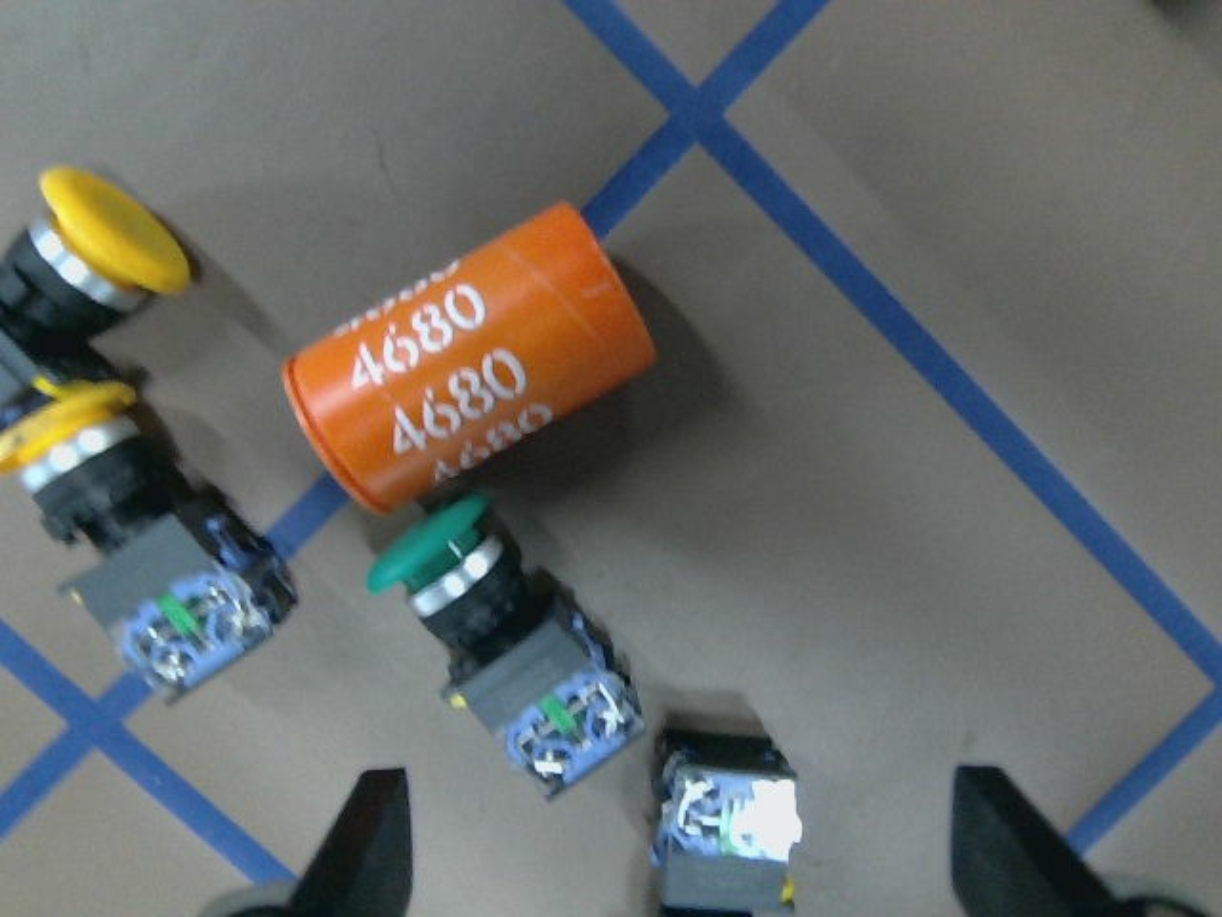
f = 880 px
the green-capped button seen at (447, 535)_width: 13 millimetres
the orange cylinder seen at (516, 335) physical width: 44 millimetres
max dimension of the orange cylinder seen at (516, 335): 79 millimetres
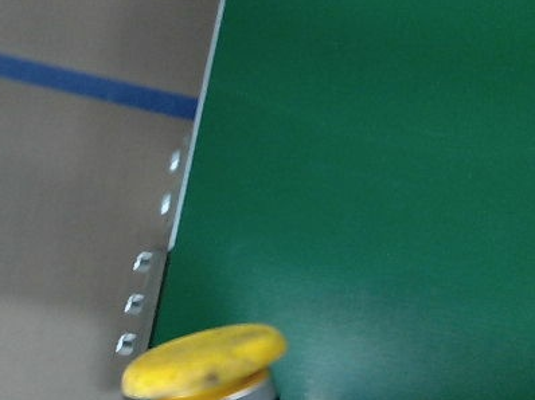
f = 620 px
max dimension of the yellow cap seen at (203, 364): 40 millimetres
